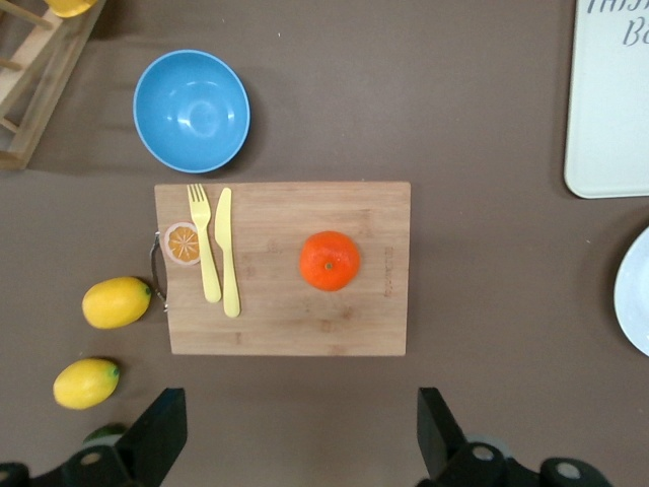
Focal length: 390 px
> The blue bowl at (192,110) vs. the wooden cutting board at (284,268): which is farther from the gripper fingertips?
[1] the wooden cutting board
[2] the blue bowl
[2]
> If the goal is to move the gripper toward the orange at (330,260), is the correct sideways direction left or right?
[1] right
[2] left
[1]
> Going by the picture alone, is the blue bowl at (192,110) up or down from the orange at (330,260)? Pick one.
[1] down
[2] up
[2]
